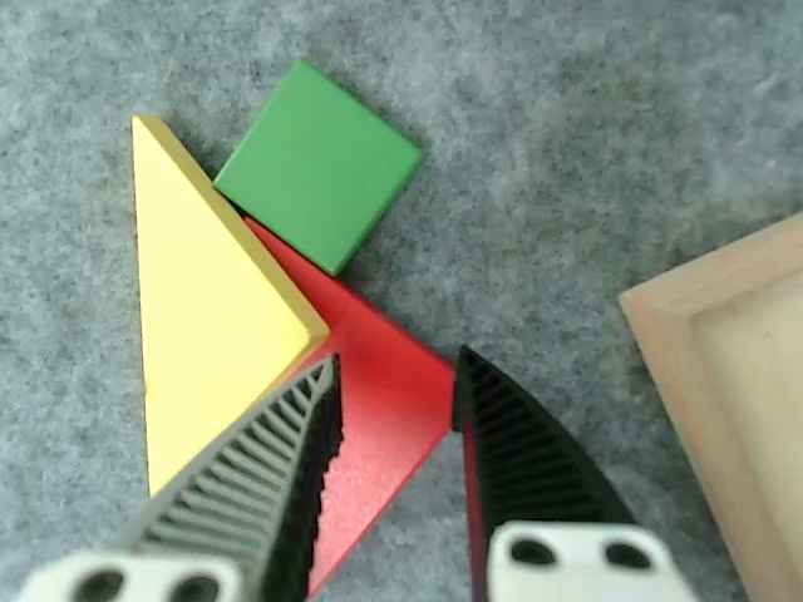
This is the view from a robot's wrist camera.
teleop here, will the green square fit between the pads at 70 mm open? -> yes
What is the depth value of the yellow triangle at (207, 307)? -> 128 mm.
Compute the depth of the red triangle at (378, 415) in camera coordinates. -> 133 mm from the camera.
Give me the range from the camera to the green square. -> Estimated at 128 mm.
